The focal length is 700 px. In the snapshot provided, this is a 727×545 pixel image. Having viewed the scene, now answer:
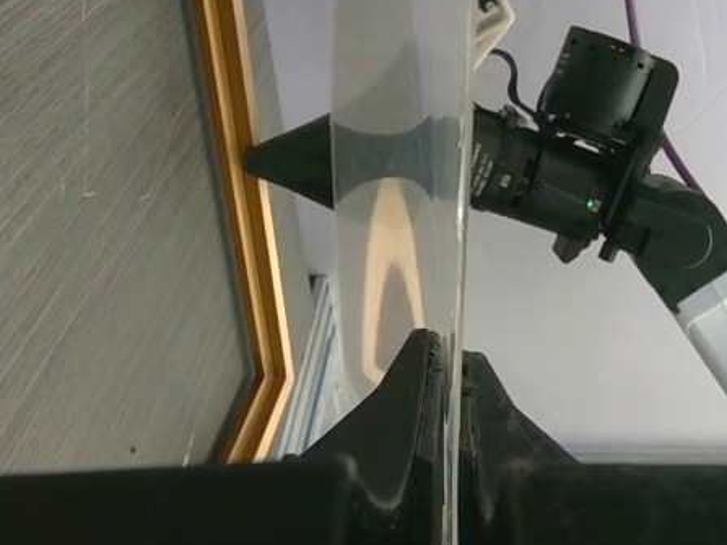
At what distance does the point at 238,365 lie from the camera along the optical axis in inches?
18.92

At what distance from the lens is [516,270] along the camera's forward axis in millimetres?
714

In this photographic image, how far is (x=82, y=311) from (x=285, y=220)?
31.1 centimetres

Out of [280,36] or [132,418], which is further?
[280,36]

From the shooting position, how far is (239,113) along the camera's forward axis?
43.2cm

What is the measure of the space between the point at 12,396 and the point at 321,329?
0.486 m

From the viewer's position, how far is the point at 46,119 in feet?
0.884

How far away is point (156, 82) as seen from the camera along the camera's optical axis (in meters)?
0.354

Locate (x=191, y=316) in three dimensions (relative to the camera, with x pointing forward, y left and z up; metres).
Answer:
(0.402, 0.092, -0.024)

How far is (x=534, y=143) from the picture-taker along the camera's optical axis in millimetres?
411

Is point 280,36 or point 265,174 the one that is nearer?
point 265,174

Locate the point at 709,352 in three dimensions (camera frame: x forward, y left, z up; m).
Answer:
(0.421, -0.221, -0.051)

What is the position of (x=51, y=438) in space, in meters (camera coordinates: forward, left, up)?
(0.276, 0.112, -0.061)

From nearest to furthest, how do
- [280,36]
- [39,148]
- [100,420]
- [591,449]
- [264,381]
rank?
1. [39,148]
2. [100,420]
3. [264,381]
4. [280,36]
5. [591,449]

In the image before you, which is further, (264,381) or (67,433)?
(264,381)

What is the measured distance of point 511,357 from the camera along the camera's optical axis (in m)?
0.794

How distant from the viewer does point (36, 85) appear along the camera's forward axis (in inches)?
10.37

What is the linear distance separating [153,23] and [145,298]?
131mm

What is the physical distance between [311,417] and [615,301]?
1.105 ft

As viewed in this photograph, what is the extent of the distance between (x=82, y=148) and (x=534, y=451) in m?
0.256

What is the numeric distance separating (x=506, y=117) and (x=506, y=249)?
29.7cm

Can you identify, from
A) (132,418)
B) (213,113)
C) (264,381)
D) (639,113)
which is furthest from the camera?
(264,381)

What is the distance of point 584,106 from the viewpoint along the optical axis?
0.394m
